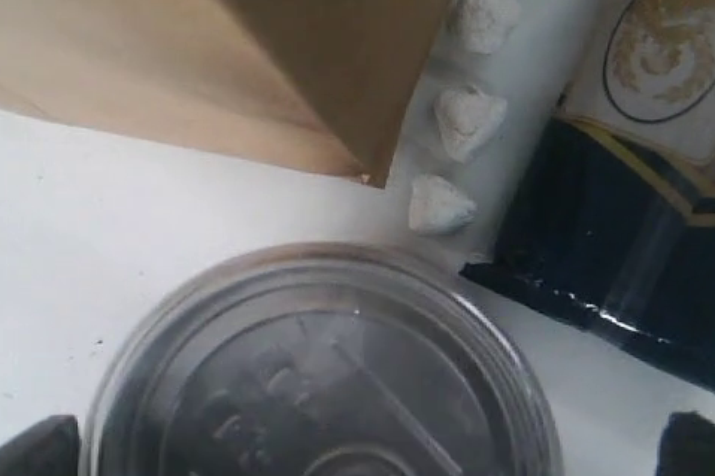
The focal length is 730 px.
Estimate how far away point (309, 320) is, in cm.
11.7
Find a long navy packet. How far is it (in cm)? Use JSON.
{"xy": [650, 245], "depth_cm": 20.2}
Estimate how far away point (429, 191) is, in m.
0.227
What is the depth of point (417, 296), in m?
0.117
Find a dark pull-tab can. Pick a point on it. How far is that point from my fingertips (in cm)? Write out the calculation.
Where the fingertips would meet: at (374, 467), depth ≈ 12.0 cm
Dark pull-tab can: at (320, 469), depth ≈ 11.8 cm
Ahead = object depth − fingertip depth = 11.8 − 12.0 = -0.2 cm
Right of the fingertips ≈ -0.9 cm
Down from the fingertips ≈ 0.0 cm
Distance = √(ahead² + right² + down²) = √((-0.2)² + (-0.9)² + 0.0²) = 0.9 cm
